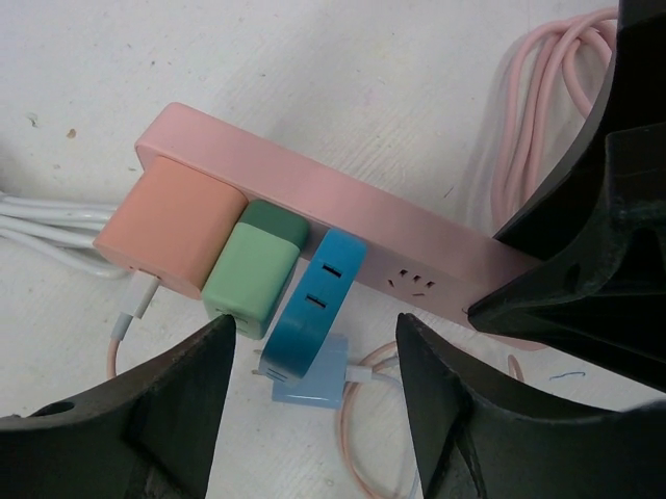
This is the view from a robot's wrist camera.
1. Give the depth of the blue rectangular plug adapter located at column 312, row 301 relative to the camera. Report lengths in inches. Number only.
5.4
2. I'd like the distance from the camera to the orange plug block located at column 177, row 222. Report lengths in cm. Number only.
14.8
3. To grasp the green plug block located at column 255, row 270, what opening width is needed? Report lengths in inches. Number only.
1.0
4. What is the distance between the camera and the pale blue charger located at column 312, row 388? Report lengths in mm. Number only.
236
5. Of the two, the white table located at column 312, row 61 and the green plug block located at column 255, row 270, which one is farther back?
white table
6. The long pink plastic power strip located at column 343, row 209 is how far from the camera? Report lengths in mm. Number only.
160
